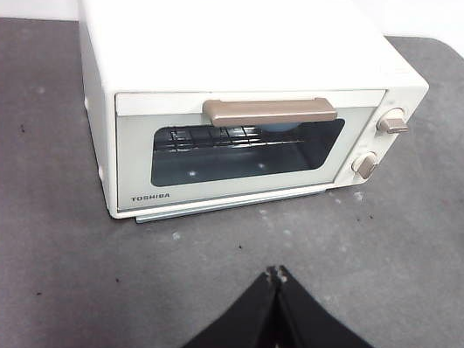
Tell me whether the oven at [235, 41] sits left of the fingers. yes
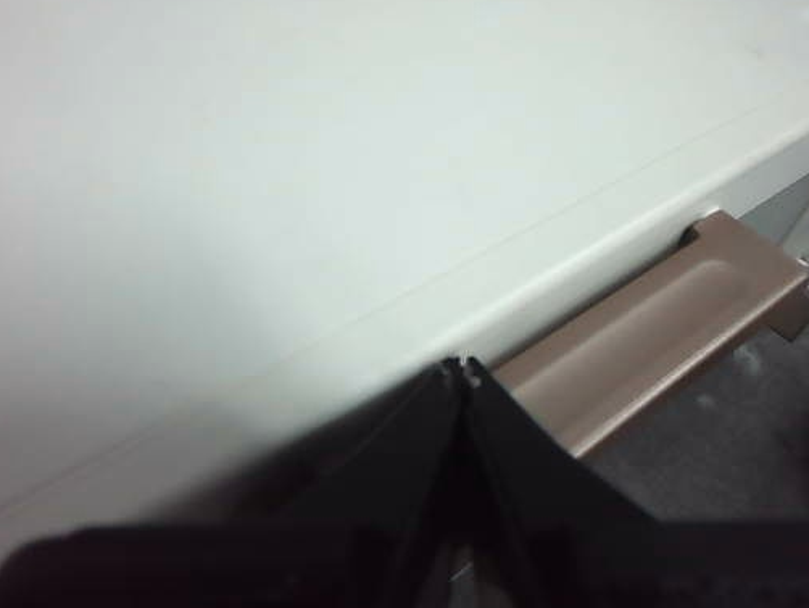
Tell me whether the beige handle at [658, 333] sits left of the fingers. no
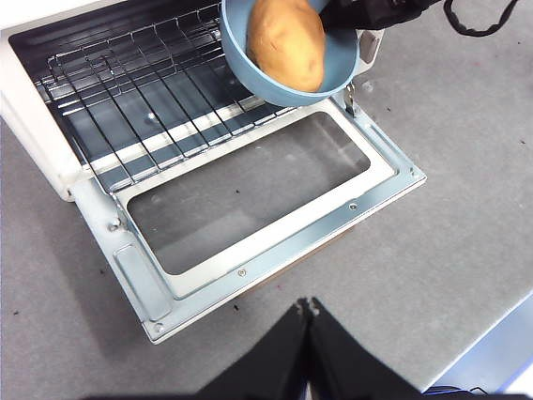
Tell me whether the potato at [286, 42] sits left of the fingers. yes
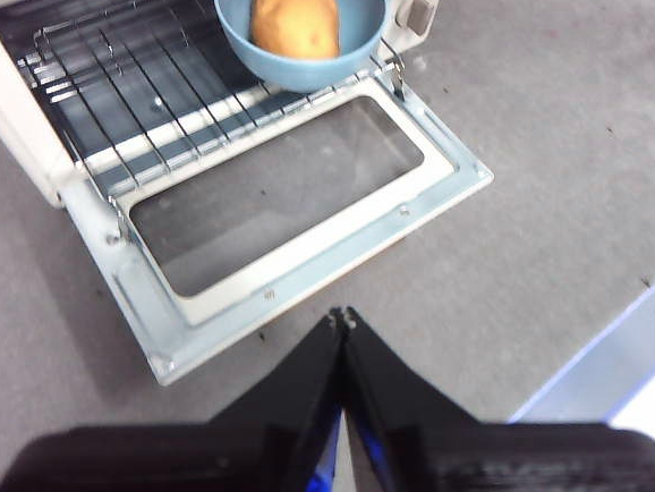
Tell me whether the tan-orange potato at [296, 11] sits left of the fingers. yes
